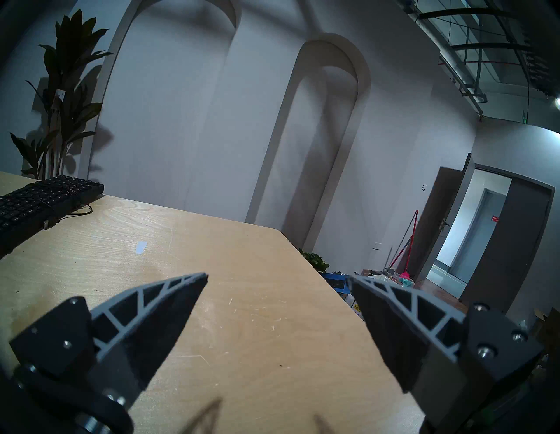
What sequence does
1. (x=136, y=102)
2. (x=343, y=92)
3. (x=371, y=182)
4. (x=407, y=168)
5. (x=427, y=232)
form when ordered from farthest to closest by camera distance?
1. (x=427, y=232)
2. (x=407, y=168)
3. (x=371, y=182)
4. (x=343, y=92)
5. (x=136, y=102)

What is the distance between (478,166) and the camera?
297.8cm

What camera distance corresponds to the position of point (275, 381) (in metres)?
0.200

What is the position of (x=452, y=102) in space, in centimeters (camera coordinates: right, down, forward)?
(256.5, -165.8, 259.2)

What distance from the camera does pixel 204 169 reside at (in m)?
1.582

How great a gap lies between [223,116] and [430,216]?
10.769 ft

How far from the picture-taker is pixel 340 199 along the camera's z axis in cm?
213.8

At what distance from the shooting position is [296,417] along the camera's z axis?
16.7 cm

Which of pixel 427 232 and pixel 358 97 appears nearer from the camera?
pixel 358 97

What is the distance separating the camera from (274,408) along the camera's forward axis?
0.171 m

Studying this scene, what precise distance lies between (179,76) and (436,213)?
3.822 m

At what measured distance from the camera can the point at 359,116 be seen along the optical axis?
1.949 m

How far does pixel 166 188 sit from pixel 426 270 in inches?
145.40

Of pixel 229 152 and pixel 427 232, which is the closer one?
pixel 229 152

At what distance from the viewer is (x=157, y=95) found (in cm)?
145.4

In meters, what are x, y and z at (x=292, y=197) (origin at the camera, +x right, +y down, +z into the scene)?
(0.156, -0.185, 2.145)

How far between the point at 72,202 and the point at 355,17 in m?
2.380

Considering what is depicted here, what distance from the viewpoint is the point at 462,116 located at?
9.088 feet

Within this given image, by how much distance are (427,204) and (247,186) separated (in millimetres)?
2811

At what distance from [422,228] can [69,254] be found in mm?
3820

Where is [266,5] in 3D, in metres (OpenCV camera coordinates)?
(-0.073, -1.566, 1.321)

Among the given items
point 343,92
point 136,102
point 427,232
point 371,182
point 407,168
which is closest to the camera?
point 136,102

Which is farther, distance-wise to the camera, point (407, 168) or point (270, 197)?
point (407, 168)
